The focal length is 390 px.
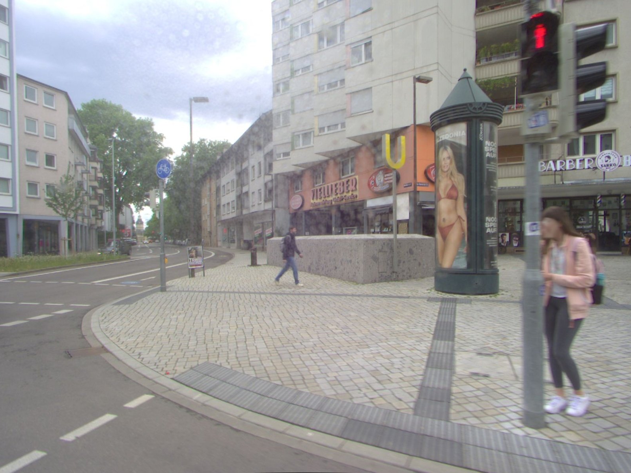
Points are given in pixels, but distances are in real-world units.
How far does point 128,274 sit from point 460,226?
14.5m

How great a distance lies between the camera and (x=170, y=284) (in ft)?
45.4

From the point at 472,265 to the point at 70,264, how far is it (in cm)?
2050

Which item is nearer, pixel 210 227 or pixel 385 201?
pixel 385 201

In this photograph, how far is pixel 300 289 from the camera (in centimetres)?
1122

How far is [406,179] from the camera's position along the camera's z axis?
21.2 metres

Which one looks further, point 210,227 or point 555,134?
point 210,227

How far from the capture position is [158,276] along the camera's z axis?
17295 millimetres

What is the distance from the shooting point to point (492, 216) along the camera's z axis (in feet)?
30.9

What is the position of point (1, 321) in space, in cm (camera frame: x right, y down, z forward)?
(-618, 160, 737)

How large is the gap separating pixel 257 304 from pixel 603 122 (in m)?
7.23

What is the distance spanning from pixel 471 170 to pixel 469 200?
0.68 m

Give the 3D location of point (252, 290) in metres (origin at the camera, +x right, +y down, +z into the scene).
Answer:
(-1.82, 1.52, 11.17)

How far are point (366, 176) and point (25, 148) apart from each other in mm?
31175

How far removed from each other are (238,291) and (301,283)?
1968mm

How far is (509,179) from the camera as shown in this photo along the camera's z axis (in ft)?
71.4

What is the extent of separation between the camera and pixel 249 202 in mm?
48148

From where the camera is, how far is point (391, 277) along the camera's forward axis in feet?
40.2

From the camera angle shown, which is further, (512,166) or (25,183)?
(25,183)

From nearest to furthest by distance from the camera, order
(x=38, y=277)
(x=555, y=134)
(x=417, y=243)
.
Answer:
1. (x=555, y=134)
2. (x=417, y=243)
3. (x=38, y=277)

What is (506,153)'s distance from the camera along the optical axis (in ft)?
78.6

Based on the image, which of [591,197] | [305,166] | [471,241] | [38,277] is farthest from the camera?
[305,166]

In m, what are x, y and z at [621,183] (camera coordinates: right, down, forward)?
(14.43, -2.38, 18.89)
